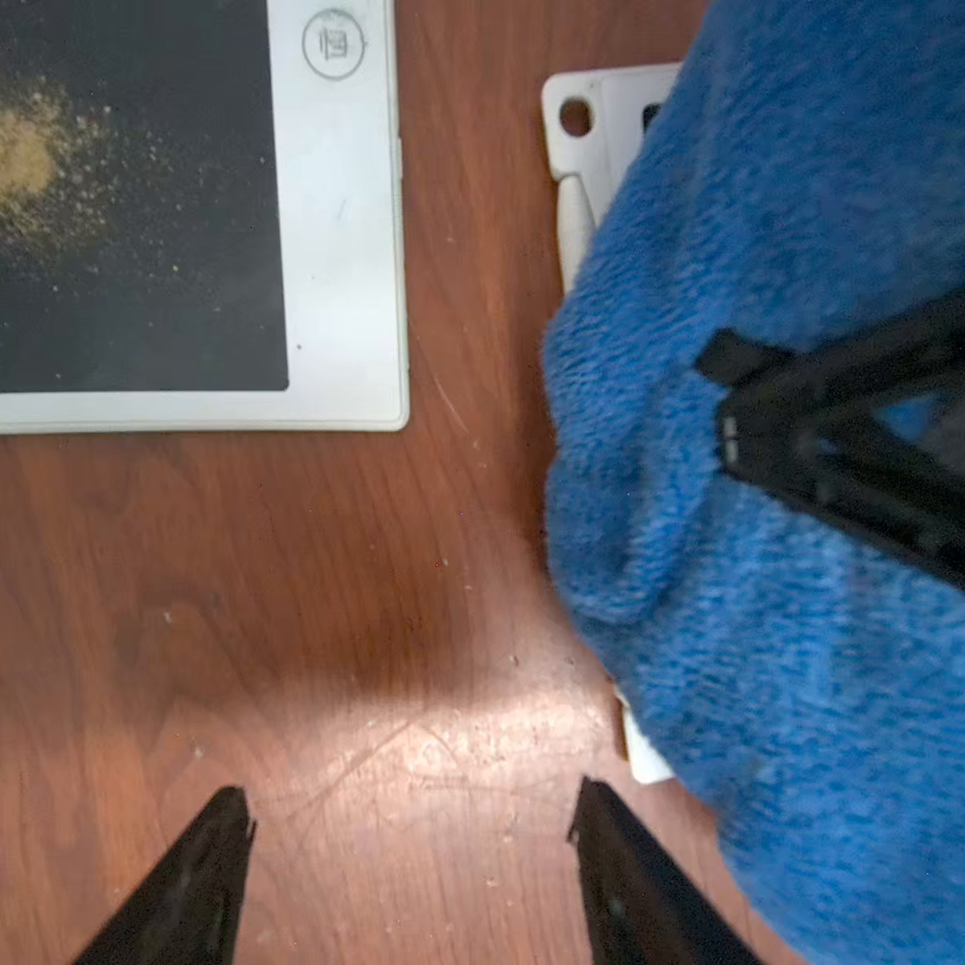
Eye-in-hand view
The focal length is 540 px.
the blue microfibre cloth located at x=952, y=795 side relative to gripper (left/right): right
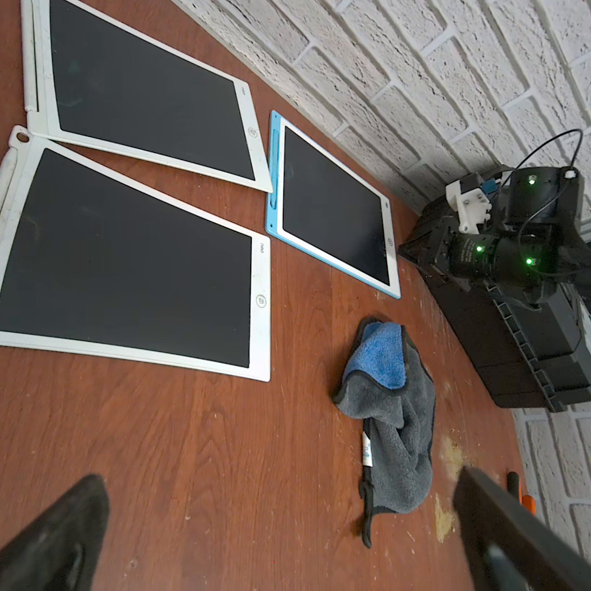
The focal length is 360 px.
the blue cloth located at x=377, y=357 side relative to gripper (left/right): right
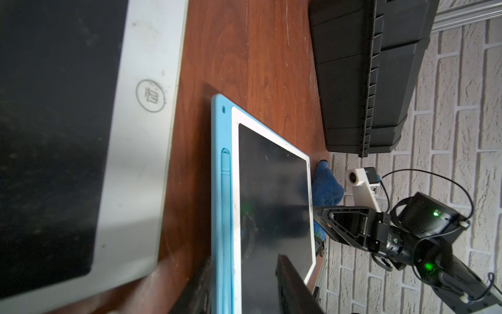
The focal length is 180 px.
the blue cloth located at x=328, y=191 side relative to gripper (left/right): right
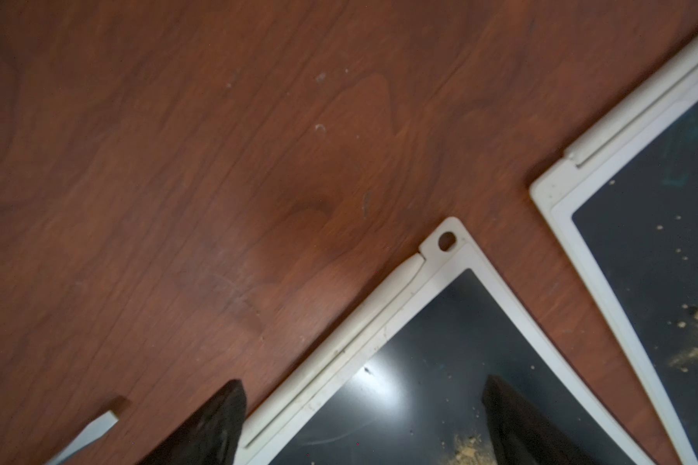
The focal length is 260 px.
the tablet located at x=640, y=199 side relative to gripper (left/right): right
